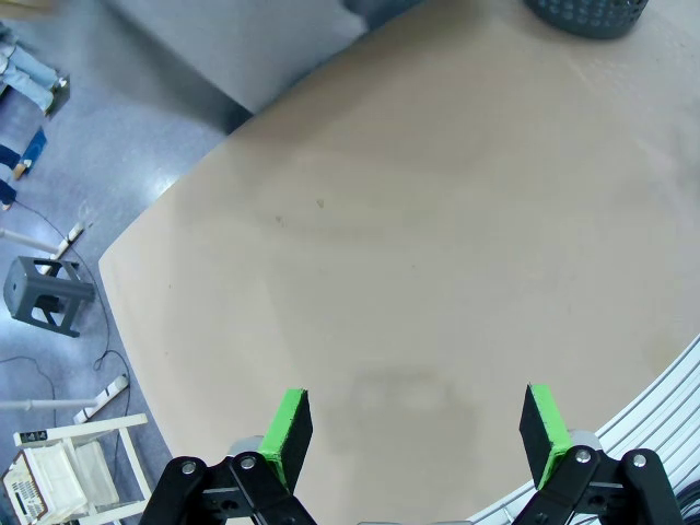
point x=252, y=368 distance from viewpoint: 46.6 cm
point x=77, y=450 z-depth: 136.6 cm
point-to-point distance point x=252, y=150–point x=77, y=450: 170.8 cm
sensor-to-point x=15, y=325 distance: 200.3 cm
